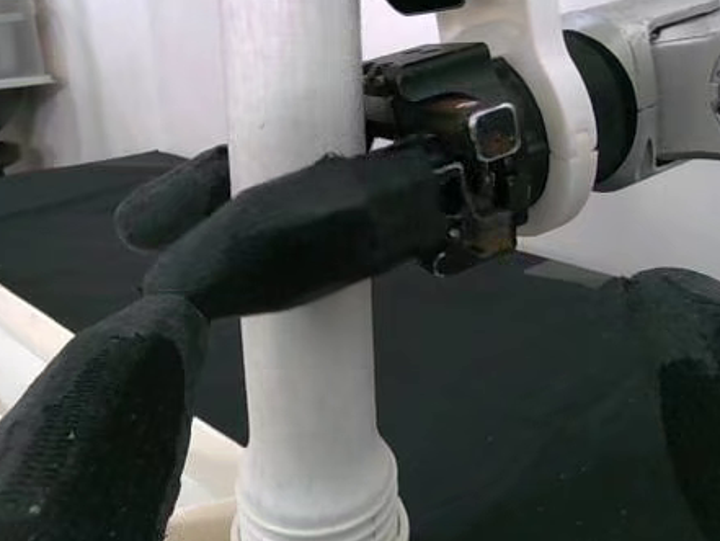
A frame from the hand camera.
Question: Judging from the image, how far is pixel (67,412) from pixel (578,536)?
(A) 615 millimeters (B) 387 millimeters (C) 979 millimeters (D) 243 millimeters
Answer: D

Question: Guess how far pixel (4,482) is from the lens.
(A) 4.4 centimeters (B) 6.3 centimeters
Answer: B

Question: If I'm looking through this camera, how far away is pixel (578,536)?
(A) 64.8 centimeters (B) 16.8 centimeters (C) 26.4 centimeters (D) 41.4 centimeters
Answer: C

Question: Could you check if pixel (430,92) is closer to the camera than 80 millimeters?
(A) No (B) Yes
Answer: A

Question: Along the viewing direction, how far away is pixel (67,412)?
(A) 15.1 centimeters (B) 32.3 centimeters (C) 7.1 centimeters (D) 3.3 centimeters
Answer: C

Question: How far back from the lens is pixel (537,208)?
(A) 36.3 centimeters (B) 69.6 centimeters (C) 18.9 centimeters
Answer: C

